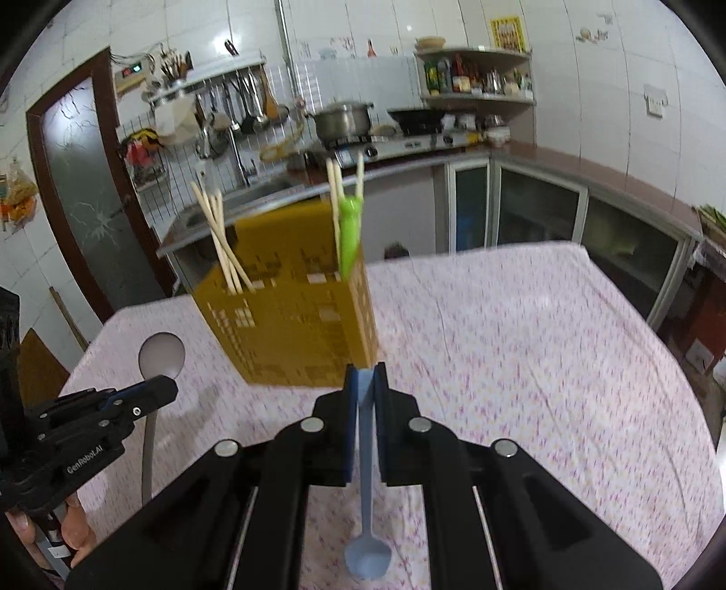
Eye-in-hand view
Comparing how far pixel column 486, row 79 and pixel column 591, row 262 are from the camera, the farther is pixel column 486, row 79.
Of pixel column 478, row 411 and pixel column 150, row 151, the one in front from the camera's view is pixel column 478, row 411.
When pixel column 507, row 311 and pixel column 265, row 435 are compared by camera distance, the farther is pixel column 507, row 311.
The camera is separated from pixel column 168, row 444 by 8.7 inches.
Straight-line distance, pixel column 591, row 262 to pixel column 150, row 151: 64.3 inches.
